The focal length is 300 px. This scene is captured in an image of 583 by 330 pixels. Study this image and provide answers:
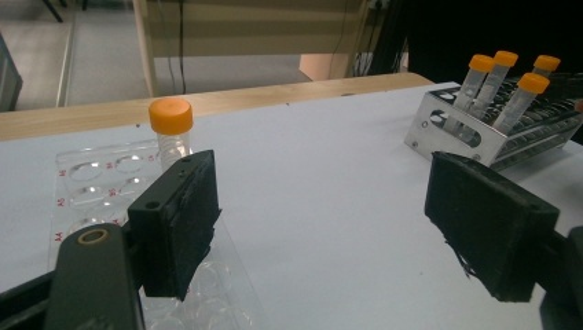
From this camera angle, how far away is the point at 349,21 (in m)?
1.67

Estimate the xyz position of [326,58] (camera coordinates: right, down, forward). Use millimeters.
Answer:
(243, -727, 2034)

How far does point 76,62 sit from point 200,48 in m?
1.17

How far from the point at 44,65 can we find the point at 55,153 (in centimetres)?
220.6

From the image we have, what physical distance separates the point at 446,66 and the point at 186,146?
138.3cm

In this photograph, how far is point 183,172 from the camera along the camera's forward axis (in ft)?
0.27

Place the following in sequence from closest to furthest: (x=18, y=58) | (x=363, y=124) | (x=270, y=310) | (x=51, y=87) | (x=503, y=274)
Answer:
(x=503, y=274) < (x=270, y=310) < (x=363, y=124) < (x=51, y=87) < (x=18, y=58)

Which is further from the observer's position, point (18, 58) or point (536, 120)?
point (18, 58)

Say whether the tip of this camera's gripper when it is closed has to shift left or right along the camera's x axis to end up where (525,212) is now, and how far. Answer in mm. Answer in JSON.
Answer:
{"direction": "right", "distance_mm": 41}

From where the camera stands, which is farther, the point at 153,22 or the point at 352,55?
the point at 352,55

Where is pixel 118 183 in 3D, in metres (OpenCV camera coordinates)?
(-0.103, 0.011, 0.177)

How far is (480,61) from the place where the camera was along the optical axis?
30.0 centimetres

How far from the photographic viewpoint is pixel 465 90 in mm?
323

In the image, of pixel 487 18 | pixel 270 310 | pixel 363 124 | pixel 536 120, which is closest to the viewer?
pixel 270 310

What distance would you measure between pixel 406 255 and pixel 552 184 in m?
0.26

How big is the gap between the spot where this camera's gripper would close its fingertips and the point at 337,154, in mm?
247

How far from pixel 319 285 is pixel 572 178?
1.290 ft

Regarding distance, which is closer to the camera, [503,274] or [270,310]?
[503,274]

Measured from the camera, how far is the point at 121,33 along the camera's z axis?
2.57m

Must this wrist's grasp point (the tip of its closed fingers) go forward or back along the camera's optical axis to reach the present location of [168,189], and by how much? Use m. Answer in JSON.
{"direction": "back", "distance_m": 0.039}

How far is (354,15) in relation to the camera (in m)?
1.65

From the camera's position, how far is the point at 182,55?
1400mm

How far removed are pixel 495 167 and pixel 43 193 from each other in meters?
0.45

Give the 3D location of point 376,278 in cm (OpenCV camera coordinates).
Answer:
(6.6, 8.8, 23.1)

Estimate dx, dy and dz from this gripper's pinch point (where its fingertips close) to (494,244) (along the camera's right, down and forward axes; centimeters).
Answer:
(3.9, 1.7, -4.0)

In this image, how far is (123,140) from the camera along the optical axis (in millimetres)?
318

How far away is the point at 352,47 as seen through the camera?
175.4 cm
